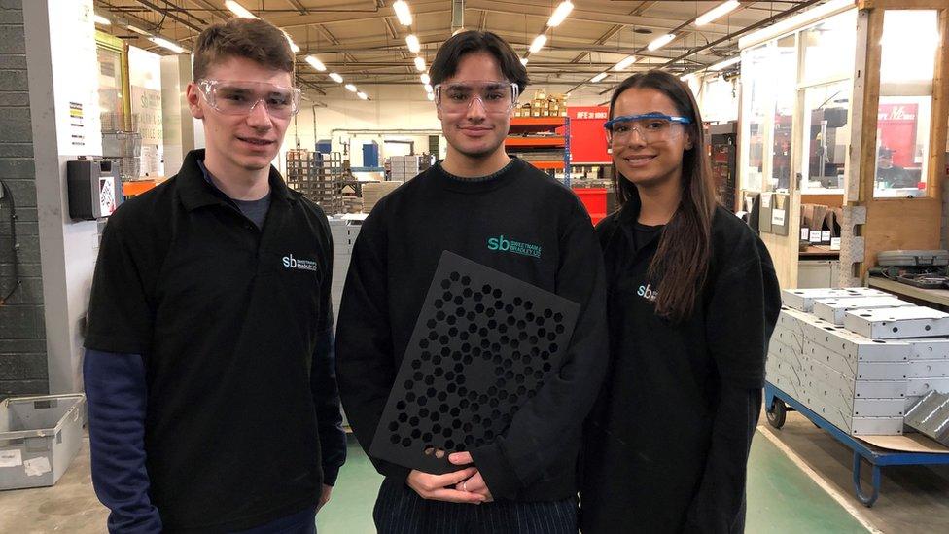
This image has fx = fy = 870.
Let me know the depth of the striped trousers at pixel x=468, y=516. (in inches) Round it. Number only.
57
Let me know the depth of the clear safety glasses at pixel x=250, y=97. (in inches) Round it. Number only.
57
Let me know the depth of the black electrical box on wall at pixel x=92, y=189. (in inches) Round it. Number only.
130
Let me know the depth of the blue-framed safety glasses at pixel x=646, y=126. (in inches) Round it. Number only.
64
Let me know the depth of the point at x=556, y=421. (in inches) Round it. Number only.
53
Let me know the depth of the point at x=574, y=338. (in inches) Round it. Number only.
55
